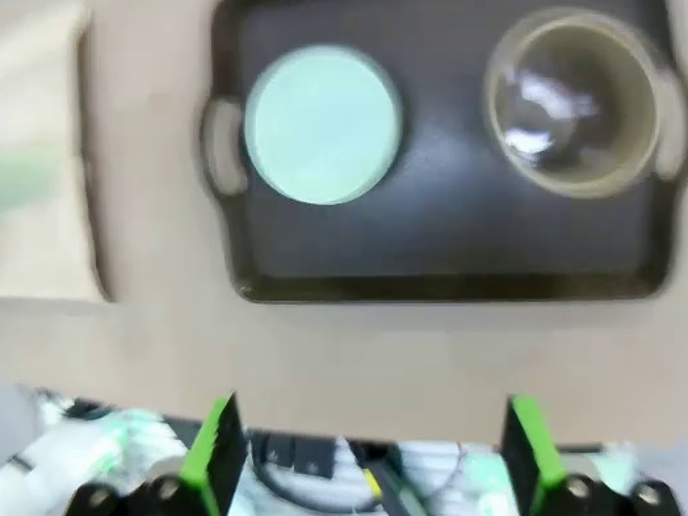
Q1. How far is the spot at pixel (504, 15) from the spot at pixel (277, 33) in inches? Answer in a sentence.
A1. The spot at pixel (277, 33) lies at a distance from the spot at pixel (504, 15) of about 7.5 inches.

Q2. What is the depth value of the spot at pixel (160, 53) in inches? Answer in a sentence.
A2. The range from the camera to the spot at pixel (160, 53) is 16.3 inches.

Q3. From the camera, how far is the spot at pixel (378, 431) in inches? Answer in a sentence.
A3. From the viewpoint of this photo, the spot at pixel (378, 431) is 18.1 inches away.

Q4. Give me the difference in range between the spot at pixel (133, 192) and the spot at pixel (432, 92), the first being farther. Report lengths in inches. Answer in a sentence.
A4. From the camera, the spot at pixel (133, 192) is more distant than the spot at pixel (432, 92) by 3.9 inches.

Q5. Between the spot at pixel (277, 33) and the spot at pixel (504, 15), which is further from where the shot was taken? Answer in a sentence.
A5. Depth comparison of the spot at pixel (504, 15) and the spot at pixel (277, 33): the farther is the spot at pixel (277, 33).

